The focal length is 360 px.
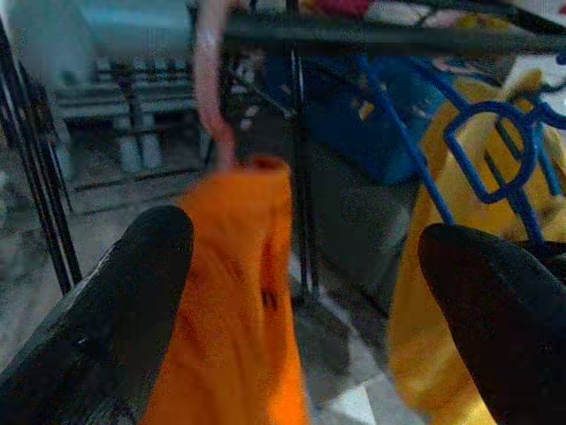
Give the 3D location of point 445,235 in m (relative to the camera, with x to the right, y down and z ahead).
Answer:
(0.040, 0.006, 0.090)

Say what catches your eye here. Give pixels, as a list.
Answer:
- pink hanger (210,88)

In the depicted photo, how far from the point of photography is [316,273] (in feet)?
3.143

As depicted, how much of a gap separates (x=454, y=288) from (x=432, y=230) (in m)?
0.018

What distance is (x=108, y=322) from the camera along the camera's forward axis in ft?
0.190

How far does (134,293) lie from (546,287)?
0.245ft

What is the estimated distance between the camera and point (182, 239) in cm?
9.2

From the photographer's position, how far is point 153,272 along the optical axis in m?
0.073

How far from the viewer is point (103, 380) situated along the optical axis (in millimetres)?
57

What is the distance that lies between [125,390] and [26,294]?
3.416ft

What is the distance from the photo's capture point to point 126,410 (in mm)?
64

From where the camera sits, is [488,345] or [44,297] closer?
[488,345]

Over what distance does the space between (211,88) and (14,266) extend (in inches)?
41.51

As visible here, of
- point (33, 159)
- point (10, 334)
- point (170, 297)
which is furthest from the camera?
point (10, 334)

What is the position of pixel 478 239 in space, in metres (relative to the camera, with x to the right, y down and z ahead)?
(0.043, 0.006, 0.080)

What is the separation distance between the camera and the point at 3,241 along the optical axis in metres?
0.985

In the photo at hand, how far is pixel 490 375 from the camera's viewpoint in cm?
7.1

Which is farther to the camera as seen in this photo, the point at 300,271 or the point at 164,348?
the point at 300,271
